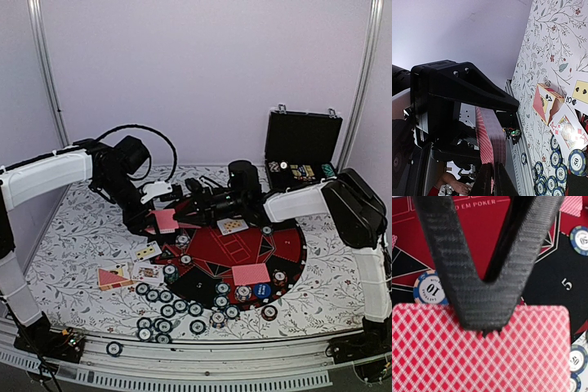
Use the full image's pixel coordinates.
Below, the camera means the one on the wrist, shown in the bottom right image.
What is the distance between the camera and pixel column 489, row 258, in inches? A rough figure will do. 9 inches
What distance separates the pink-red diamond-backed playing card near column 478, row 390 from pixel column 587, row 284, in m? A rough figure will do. 0.22 metres
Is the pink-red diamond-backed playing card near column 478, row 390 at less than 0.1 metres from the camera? yes
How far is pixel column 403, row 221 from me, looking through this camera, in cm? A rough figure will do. 23 centimetres
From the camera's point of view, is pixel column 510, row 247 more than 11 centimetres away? no
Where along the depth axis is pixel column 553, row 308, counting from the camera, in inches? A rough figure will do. 3 inches
